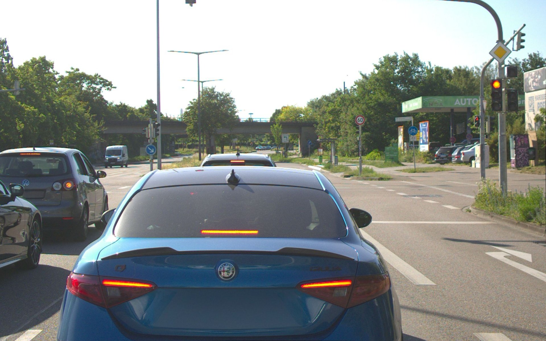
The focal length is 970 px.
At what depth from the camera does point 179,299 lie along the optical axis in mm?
4614

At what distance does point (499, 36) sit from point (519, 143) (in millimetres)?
39152

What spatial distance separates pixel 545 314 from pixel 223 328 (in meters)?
5.58

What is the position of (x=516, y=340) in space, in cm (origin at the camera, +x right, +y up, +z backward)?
(201, -141, -797)

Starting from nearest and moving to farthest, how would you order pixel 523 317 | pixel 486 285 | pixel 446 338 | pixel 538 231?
pixel 446 338, pixel 523 317, pixel 486 285, pixel 538 231

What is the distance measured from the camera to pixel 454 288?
11.1 metres

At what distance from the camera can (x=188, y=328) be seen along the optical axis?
4695 millimetres

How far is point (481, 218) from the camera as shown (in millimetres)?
22373

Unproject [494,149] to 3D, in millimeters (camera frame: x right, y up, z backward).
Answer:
(13782, 1067, -60136)

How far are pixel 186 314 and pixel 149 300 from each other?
0.61ft

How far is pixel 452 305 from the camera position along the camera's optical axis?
9769 millimetres

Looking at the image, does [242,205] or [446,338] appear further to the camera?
[446,338]

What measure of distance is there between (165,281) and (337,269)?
31.9 inches

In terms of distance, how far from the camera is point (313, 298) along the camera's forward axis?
4.58m

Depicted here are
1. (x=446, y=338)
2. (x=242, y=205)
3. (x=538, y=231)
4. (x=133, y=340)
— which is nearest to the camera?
(x=133, y=340)

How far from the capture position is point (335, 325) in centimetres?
457

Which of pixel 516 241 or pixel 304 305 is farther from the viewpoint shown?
pixel 516 241

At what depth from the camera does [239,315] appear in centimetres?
468

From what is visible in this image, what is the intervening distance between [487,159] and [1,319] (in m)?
55.1

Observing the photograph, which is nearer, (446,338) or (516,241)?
(446,338)

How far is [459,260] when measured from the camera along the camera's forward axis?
14.0 m

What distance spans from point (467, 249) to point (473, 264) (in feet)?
7.20

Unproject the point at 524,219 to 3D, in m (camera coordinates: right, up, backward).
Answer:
(5.24, -1.07, -20.17)
